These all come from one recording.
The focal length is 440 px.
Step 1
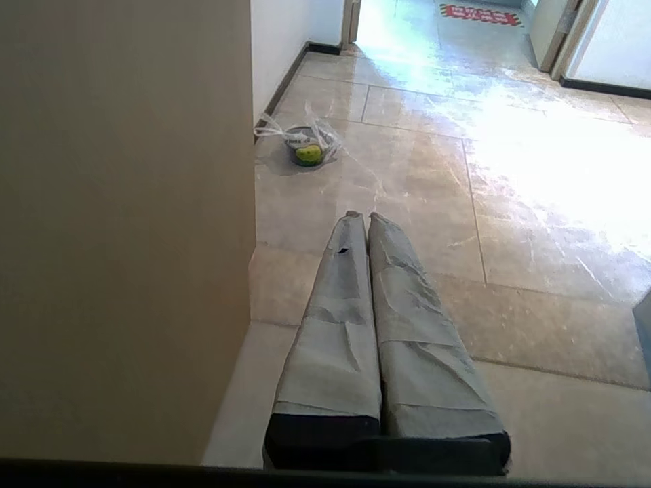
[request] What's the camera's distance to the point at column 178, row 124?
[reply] 0.5 m
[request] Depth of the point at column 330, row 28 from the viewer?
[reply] 2.4 m
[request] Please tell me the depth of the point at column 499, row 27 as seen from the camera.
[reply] 3.3 m
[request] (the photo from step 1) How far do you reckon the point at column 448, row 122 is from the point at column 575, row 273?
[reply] 0.9 m
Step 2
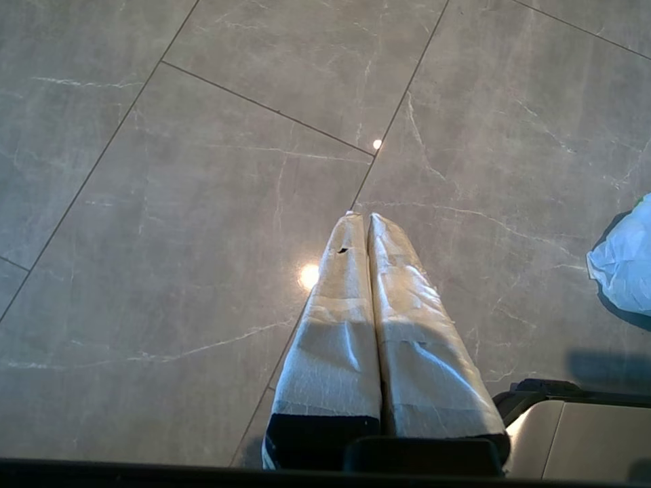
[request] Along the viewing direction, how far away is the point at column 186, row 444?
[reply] 0.7 m
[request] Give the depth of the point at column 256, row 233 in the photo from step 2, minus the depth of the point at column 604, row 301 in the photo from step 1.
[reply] -0.4 m
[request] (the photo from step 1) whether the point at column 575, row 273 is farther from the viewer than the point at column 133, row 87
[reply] Yes
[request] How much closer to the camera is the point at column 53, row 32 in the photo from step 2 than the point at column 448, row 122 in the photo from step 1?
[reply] 1.1 m
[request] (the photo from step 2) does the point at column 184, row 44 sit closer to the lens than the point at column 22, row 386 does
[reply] No
